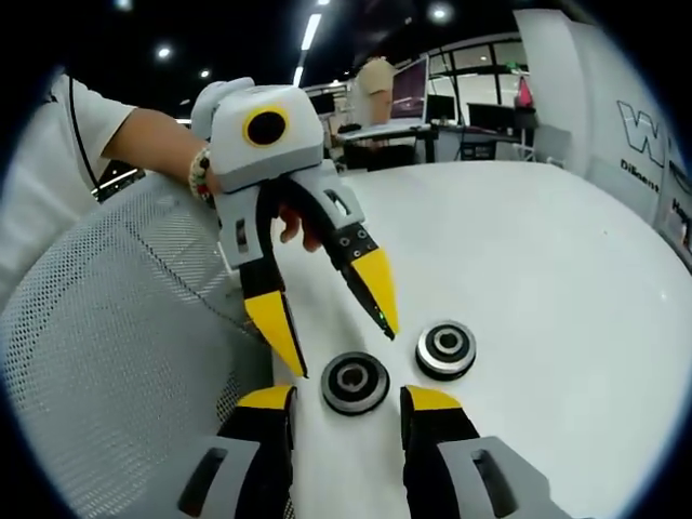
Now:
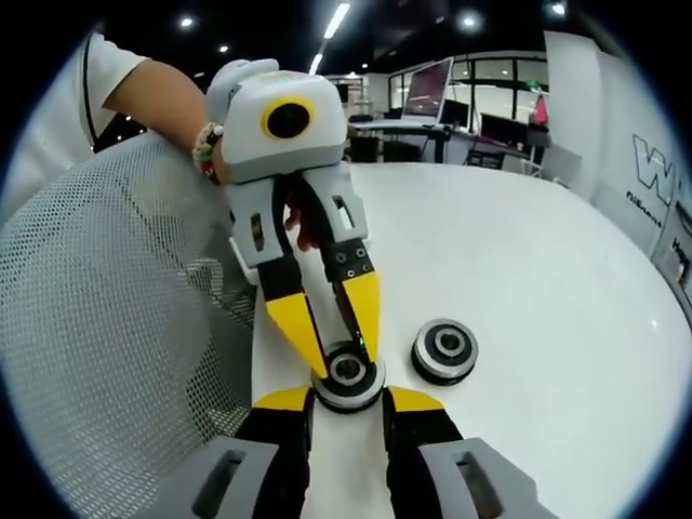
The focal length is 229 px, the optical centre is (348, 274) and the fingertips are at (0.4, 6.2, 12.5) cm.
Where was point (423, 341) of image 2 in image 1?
[424, 342]
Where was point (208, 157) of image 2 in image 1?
[202, 180]
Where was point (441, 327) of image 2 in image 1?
[439, 328]
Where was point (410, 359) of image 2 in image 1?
[415, 360]
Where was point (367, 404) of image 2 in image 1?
[376, 405]
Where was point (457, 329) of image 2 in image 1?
[455, 328]
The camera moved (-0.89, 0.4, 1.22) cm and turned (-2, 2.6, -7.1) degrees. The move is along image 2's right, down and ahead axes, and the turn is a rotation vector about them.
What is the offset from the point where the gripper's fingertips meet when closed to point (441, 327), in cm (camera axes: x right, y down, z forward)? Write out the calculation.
Same point in image 1: (439, 328)
Lens distortion: small
Corrected for the turn = (439, 328) rotated by (2, -2.6, 7.1) degrees = (420, 329)
Disparity in x = 420 − 441 = -21 px
Pixels from centre = 420 − 348 = 72 px
Depth = (focal length × move right − pixels from centre × move ahead) ÷ disparity = (229 × (-0.89) − 72 × 1.22) ÷ (-21) = (-203.81 − 87.84) ÷ (-21) = -291.65 ÷ (-21) = 13.9 cm
Right of the camera ≈ 6.1 cm
Down from the camera ≈ 3.4 cm
From the fingertips = (right, down, depth) − fingertips = (6.1, 3.4, 13.9) − (0.4, 6.2, 12.5) = (5.7, -2.8, 1.4) cm
Between the fingers? no
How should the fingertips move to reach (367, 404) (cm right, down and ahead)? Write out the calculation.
Same point in image 1: (376, 405)
Lens distortion: large, but it mostly cancels out here
Corrected for the turn = (376, 405) rotated by (2, -2.6, 7.1) degrees = (350, 396)
Disparity in x = 350 − 367 = -17 px
Pixels from centre = 350 − 348 = 2 px
Depth = (focal length × move right − pixels from centre × move ahead) ÷ disparity = (229 × (-0.89) − 2 × 1.22) ÷ (-17) = (-203.81 − 2.44) ÷ (-17) = -206.25 ÷ (-17) = 12.1 cm
Right of the camera ≈ 1.1 cm
Down from the camera ≈ 7.7 cm
From the fingertips = (right, down, depth) − fingertips = (1.1, 7.7, 12.1) − (0.4, 6.2, 12.5) = (0.7, 1.5, -0.4) cm
Between the fingers? maybe
